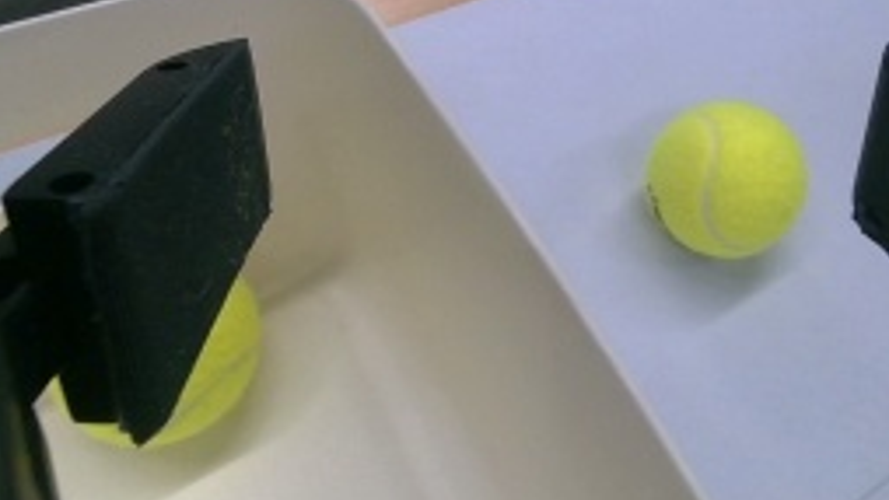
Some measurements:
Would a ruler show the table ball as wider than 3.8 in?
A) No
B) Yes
A
